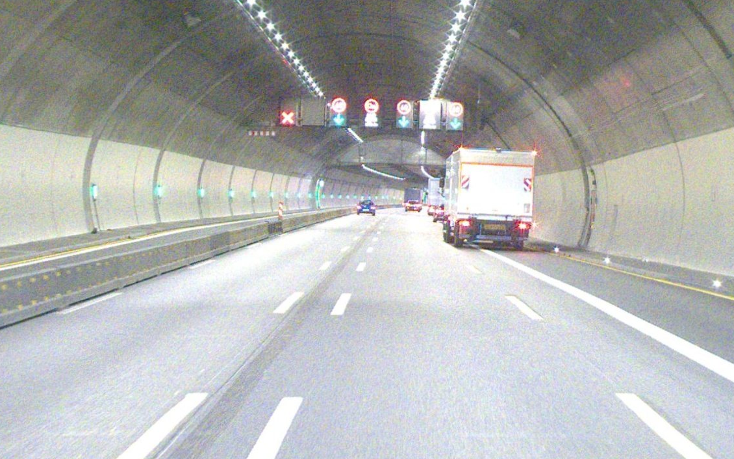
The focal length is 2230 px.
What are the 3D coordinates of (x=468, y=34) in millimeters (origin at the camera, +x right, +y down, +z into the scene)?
(3662, -6946, 79863)

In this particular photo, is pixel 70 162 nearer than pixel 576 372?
No

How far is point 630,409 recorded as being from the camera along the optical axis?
15.9 m

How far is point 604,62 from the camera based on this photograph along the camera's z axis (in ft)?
203

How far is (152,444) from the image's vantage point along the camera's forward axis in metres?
13.4

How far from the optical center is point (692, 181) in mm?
55912

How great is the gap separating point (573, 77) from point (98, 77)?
18.1m

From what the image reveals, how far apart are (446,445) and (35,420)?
10.1 feet

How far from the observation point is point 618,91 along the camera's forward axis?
64026 millimetres

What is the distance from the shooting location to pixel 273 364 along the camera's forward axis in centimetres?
1977

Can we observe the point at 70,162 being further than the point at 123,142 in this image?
No

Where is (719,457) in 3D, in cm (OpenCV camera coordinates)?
(207, 133, 1304)

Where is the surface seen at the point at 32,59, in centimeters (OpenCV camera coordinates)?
(-769, -389, 5151)

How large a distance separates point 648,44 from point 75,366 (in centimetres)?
3406

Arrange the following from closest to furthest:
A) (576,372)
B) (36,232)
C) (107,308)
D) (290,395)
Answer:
(290,395) → (576,372) → (107,308) → (36,232)

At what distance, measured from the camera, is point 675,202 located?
5948 cm

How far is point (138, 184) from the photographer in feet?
261

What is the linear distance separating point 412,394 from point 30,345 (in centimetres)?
641

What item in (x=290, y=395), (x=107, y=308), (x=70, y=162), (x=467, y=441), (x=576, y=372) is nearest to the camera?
(x=467, y=441)

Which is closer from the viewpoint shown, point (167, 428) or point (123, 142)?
point (167, 428)

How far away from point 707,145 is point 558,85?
2709 centimetres

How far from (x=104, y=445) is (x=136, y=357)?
7060mm

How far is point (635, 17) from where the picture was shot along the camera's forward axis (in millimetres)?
50370
